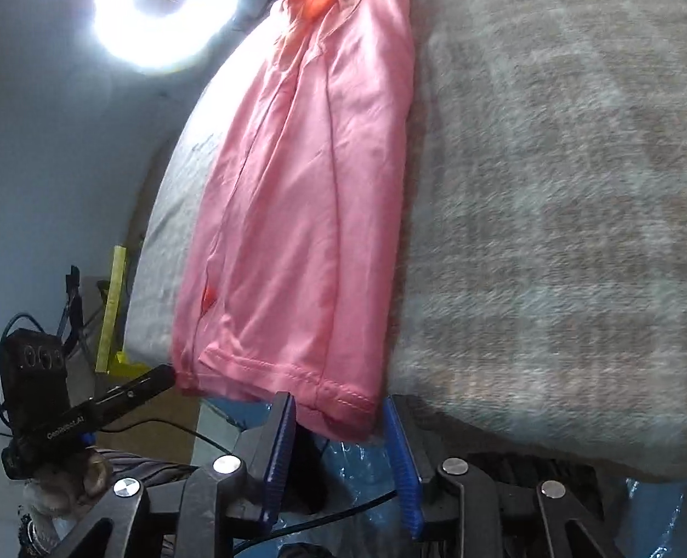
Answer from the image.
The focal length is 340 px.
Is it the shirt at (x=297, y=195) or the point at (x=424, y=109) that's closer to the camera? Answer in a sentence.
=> The shirt at (x=297, y=195) and the point at (x=424, y=109) differ in depth, and the closer of them is the point at (x=424, y=109).
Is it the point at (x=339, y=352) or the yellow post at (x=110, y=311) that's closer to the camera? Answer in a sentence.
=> The point at (x=339, y=352) and the yellow post at (x=110, y=311) differ in depth, and the closer of them is the point at (x=339, y=352).
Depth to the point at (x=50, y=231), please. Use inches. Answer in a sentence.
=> The depth of the point at (x=50, y=231) is 60.3 in.
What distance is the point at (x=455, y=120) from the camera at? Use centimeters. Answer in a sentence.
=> The point at (x=455, y=120) has a depth from the camera of 12.8 cm.
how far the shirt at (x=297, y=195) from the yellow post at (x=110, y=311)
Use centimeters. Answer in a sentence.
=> The distance from the shirt at (x=297, y=195) to the yellow post at (x=110, y=311) is 69.9 cm.
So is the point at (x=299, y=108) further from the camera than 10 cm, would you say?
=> Yes
